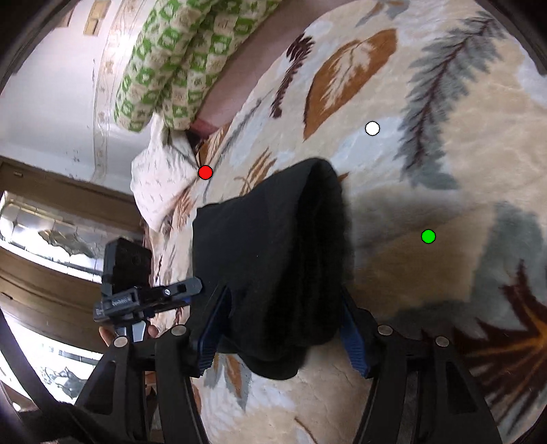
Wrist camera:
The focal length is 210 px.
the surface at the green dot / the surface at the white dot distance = 90 mm
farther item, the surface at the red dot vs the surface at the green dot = the surface at the red dot
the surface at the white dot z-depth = 129 mm
